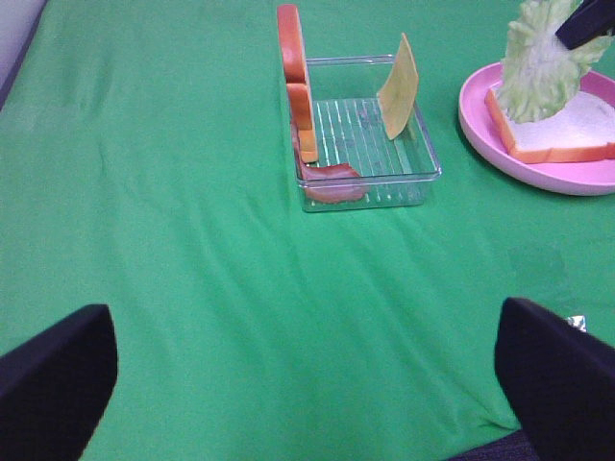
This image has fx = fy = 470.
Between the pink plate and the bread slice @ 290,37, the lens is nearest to the bread slice.
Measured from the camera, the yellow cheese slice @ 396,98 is 20.7 inches away.
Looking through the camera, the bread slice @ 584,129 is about 19.6 inches away.
